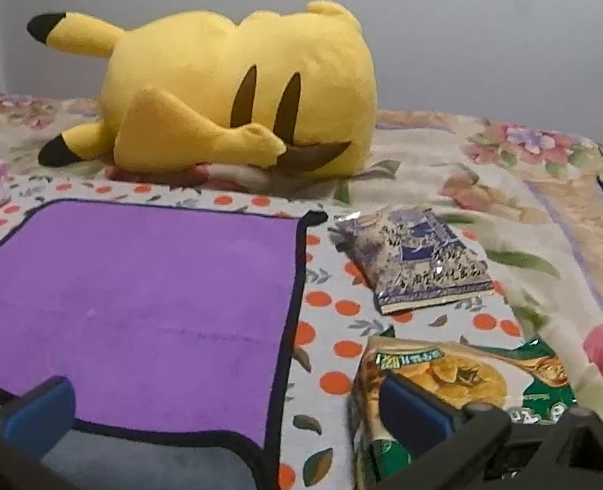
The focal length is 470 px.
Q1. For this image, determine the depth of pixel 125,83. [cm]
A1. 54.7 cm

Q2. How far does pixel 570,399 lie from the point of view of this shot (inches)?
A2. 9.3 in

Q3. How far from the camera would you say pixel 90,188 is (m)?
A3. 0.516 m

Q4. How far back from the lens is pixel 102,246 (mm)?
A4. 396 mm

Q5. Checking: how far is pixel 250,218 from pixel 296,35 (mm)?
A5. 254 mm

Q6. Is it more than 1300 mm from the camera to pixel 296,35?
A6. No

